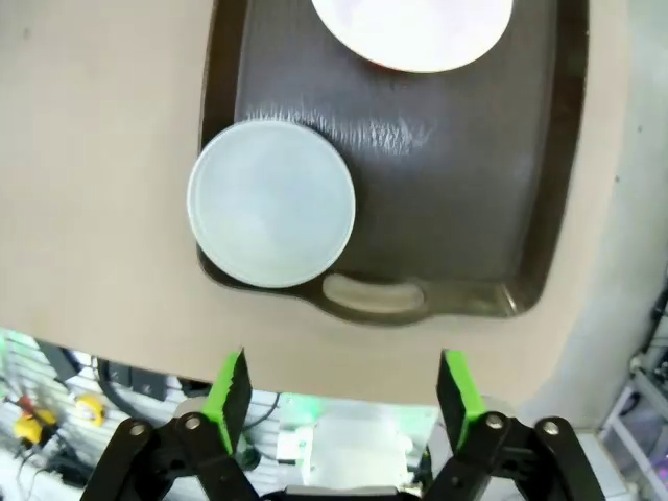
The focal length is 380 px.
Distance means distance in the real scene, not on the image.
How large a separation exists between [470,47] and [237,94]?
0.18 metres

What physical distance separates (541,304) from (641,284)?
4.756 feet

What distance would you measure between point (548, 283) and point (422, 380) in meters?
0.15

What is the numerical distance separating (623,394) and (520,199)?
1929mm

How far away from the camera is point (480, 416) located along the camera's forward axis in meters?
0.10

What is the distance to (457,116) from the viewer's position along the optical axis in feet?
0.87

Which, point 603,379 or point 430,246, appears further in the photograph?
point 603,379

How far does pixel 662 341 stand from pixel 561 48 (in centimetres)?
177.6

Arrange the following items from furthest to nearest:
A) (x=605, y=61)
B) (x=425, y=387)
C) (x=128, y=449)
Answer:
(x=425, y=387), (x=605, y=61), (x=128, y=449)

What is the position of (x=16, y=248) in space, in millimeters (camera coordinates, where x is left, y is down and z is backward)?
(362, -11, -315)

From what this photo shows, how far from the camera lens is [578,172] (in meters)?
0.28

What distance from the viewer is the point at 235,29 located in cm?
23.9

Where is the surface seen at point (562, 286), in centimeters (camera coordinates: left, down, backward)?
(-21.2, 2.6, -31.8)

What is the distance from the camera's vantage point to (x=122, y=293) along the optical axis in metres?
0.33

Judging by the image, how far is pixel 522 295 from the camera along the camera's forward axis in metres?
0.30

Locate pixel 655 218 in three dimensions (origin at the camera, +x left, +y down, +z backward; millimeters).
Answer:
(-1295, -164, -1157)

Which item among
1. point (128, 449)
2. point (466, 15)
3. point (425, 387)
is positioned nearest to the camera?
point (128, 449)

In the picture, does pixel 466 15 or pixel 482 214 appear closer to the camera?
pixel 466 15

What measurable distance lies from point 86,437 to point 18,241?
528 mm

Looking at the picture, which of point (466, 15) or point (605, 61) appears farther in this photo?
point (605, 61)

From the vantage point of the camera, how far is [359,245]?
0.30 metres

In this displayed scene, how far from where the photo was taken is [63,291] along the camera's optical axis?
33.1cm

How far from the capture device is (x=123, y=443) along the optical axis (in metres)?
0.08
